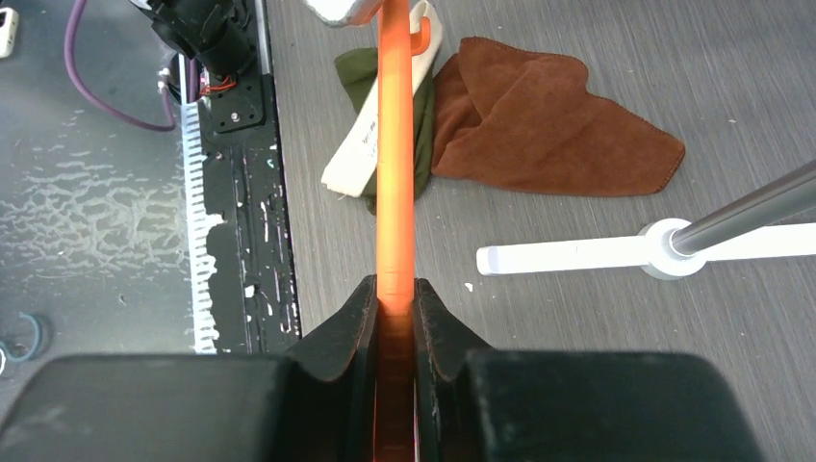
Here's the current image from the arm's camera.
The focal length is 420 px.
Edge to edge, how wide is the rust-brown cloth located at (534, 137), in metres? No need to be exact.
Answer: 0.14
